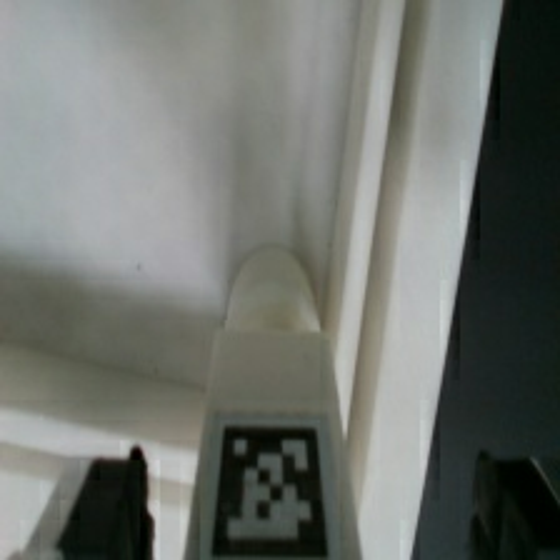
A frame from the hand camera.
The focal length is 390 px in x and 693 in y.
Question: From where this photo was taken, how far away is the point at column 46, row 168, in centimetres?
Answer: 13.7 cm.

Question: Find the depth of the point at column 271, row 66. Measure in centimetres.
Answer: 13.7 cm.

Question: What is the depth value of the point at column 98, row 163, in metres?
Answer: 0.138 m.

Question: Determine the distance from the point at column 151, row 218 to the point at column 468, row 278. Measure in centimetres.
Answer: 12.1 cm.

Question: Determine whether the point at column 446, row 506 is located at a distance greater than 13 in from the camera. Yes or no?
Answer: No.

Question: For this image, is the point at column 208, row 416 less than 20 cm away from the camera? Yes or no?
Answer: Yes.

